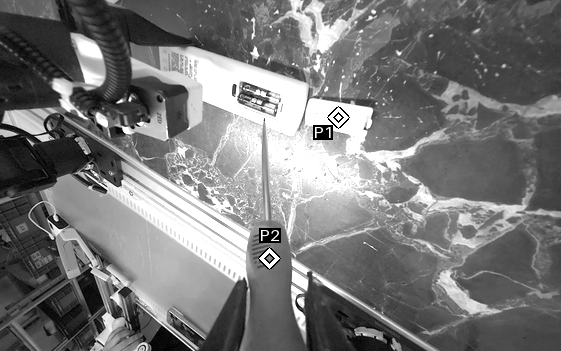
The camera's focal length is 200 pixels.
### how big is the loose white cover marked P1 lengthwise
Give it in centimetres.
About 6.2 centimeters.

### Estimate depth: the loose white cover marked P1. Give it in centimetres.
About 18.7 centimeters.

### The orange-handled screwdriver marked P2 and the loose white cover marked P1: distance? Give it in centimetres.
About 14.6 centimeters.

